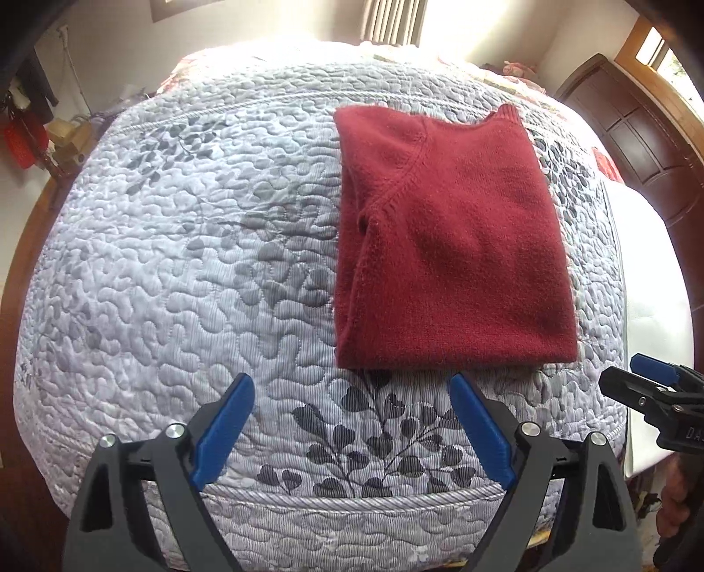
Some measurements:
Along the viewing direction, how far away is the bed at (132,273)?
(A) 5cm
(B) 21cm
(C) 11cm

B

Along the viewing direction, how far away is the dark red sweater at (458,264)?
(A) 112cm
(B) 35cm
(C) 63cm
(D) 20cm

D

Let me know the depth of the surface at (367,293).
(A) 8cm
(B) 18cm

B

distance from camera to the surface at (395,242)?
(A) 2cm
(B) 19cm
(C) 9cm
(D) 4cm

B

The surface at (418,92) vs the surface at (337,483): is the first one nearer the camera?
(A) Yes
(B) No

B

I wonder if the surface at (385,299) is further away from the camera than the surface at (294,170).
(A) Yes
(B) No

B

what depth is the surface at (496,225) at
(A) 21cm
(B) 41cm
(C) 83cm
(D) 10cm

A

